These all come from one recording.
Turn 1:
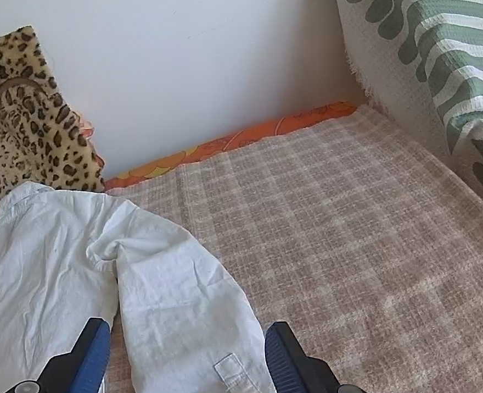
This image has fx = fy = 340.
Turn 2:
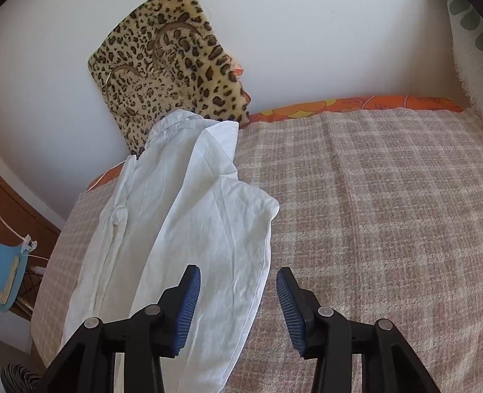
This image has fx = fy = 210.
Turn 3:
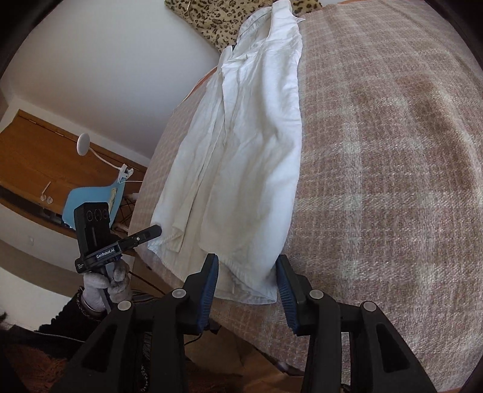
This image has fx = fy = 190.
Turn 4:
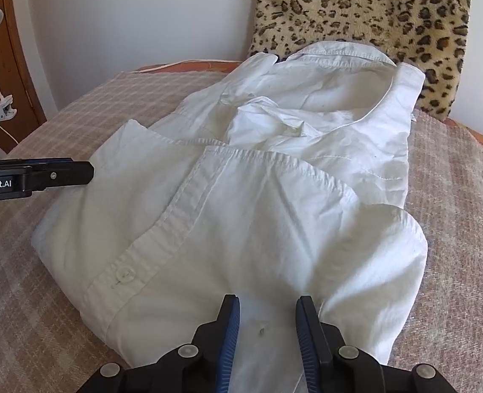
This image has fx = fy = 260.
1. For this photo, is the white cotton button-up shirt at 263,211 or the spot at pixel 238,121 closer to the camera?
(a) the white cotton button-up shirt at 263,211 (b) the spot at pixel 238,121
(a) the white cotton button-up shirt at 263,211
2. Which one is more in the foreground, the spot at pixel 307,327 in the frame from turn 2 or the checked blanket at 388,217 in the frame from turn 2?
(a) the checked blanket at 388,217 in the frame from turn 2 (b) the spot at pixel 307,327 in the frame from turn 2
(b) the spot at pixel 307,327 in the frame from turn 2
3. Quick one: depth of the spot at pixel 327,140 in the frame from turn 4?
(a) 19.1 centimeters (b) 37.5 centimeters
(a) 19.1 centimeters
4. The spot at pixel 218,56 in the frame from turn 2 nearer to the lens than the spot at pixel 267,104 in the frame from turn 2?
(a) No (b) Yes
(b) Yes
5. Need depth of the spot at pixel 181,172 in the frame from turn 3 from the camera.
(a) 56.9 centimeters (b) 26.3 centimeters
(b) 26.3 centimeters
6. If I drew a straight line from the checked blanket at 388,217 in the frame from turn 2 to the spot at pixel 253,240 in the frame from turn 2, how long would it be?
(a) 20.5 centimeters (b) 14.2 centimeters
(b) 14.2 centimeters
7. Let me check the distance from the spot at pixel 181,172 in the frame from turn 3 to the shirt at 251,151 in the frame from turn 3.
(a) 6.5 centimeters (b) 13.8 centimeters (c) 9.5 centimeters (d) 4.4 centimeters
(b) 13.8 centimeters
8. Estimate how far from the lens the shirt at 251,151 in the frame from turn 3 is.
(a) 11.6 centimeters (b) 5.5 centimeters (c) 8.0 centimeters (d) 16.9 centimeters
(d) 16.9 centimeters
